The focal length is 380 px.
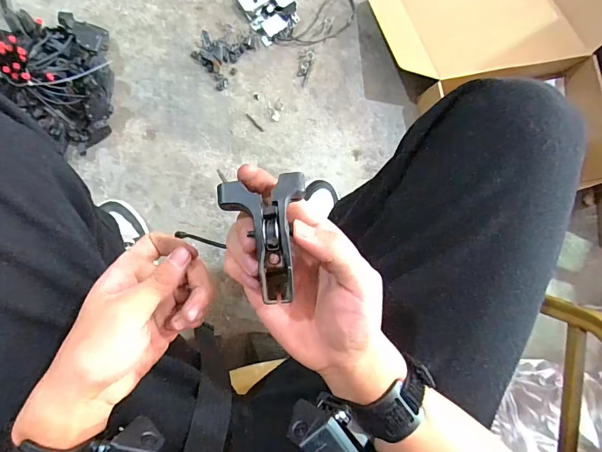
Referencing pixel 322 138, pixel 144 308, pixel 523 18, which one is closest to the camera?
pixel 144 308

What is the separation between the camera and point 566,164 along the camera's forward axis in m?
0.32

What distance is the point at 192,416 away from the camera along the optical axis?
32.1 centimetres

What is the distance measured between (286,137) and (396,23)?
1.060 feet

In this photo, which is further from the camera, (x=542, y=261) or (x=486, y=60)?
(x=486, y=60)

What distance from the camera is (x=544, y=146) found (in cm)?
30.9

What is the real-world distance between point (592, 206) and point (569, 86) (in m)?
0.28

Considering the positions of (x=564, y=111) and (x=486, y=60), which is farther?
(x=486, y=60)

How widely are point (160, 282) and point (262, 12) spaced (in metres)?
0.69

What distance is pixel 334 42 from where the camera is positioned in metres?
0.81

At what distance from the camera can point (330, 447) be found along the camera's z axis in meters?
0.26

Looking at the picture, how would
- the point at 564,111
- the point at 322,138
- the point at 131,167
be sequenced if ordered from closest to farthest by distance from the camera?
the point at 564,111 < the point at 131,167 < the point at 322,138

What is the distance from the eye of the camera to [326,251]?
0.700ft

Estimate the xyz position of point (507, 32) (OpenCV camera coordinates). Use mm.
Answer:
(446, -422, 875)

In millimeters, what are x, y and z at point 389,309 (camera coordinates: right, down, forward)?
(75, 72, 338)

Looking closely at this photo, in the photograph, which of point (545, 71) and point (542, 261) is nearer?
point (542, 261)

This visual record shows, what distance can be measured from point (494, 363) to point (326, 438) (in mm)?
160

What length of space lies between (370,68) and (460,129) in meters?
0.57

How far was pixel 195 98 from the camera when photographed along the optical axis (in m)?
0.75

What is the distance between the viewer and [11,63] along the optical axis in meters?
0.53

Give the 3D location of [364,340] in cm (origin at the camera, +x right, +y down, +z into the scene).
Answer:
(3.8, 6.9, 23.7)

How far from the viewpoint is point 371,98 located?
2.708 ft

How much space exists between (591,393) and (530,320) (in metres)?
0.77
